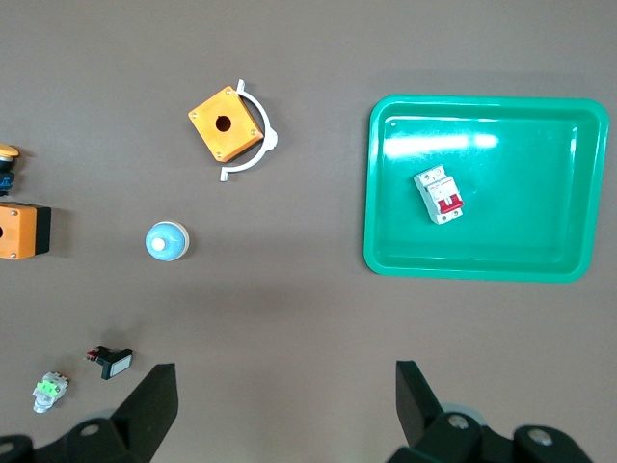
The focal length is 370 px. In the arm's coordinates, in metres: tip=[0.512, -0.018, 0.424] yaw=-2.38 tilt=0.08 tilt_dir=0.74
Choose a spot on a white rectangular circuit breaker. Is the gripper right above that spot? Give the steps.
White rectangular circuit breaker: at (438, 188)
Spot straight below the gripper: (322, 239)
Gap right in the picture ≈ 0.161 m
Gap up in the picture ≈ 0.077 m
Picture right, in the arm's axes = (cos(yaw), sin(yaw)) = (cos(-2.38), sin(-2.38)) = (-0.724, -0.690)
Picture up, in the arm's axes = (-sin(yaw), cos(yaw)) = (0.690, -0.724)
Move = gap right · picture right + gap up · picture up = 0.161 · (-0.724, -0.690) + 0.077 · (0.690, -0.724) = (-0.063, -0.167) m
Goal = tip + move = (0.512, -0.018) + (-0.063, -0.167) = (0.449, -0.185) m
Length of the move = √((-0.063)² + (-0.167)²) = 0.178 m
Lined up (within 0.02 m)? 0.178 ≥ 0.02, so no
